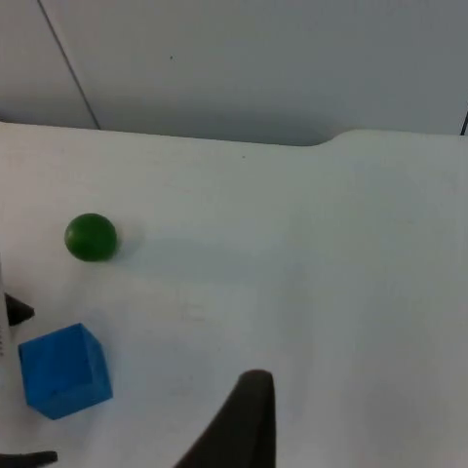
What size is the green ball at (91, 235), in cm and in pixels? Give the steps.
Real span: about 4.2 cm
Endpoints: (91, 214), (91, 261)
Apparent span = 261 - 214 = 47 px
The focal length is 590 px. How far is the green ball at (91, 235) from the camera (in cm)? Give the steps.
Depth = focal length * real span / apparent span = 590 * 4.2 / 47 = 52.7 cm
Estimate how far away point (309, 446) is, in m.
0.458
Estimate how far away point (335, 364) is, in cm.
49.3
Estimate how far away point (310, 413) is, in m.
0.472
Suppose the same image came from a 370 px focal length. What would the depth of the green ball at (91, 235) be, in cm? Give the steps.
Depth = focal length * real span / apparent span = 370 * 4.2 / 47 = 33.1 cm
